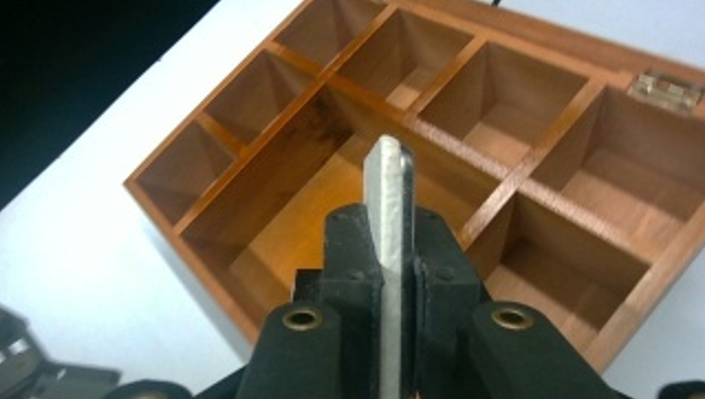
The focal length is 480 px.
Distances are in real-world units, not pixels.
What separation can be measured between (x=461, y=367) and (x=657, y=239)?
18.4 centimetres

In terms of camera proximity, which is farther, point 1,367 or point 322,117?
point 322,117

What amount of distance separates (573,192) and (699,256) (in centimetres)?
5.8

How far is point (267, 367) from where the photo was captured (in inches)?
2.36

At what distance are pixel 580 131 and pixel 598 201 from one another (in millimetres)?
40

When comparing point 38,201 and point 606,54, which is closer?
point 606,54

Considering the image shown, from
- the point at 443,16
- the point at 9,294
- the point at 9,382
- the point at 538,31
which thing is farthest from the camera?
the point at 9,294

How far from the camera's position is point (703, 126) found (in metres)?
0.189

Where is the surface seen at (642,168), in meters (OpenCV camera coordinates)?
(0.138, -0.015, 0.232)

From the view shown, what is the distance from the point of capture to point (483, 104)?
0.895ft

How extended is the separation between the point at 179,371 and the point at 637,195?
0.858ft

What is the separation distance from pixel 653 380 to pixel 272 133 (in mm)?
213

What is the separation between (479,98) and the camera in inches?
10.55

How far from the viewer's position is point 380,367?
0.082 meters

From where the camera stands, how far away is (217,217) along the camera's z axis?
0.268 meters

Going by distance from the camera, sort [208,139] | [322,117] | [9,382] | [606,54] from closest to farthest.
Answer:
[9,382], [606,54], [322,117], [208,139]

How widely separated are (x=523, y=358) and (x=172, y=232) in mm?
231

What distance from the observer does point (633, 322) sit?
0.162 m

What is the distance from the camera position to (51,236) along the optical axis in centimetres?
37.5

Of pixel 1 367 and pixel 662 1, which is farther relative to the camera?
pixel 662 1

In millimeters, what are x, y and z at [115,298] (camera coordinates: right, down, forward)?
(-162, 68, 320)

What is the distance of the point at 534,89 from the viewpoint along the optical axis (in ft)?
0.807

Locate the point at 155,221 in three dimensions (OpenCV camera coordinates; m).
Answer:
(-0.112, 0.013, 0.269)
